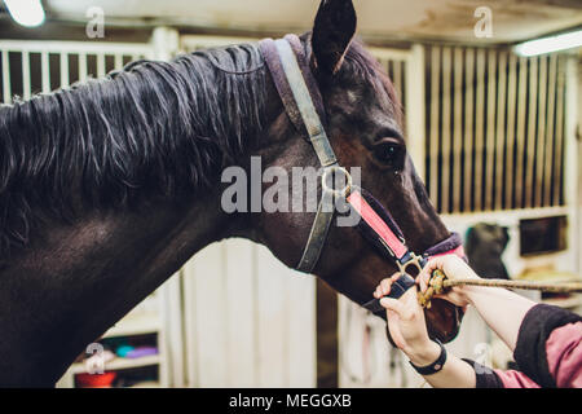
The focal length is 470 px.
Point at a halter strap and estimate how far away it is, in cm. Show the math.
Location: (305, 124)
Endpoints: (287, 36), (313, 267)
Size in the image = sqrt((313 - 287)**2 + (267 - 36)**2) = 232 px
Actual size ~ 43.9 cm
Distance from the camera = focal length * actual size / size in the image = 470 * 43.9 / 232 = 88.9 cm
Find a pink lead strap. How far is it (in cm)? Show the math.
Location: (378, 224)
Endpoints: (351, 194), (404, 255)
Size in the image = sqrt((404 - 351)**2 + (255 - 194)**2) = 81 px
Actual size ~ 16.0 cm
Distance from the camera = focal length * actual size / size in the image = 470 * 16.0 / 81 = 92.8 cm
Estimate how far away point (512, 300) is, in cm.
79.5
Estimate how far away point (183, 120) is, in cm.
84.0
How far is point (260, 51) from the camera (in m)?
0.928
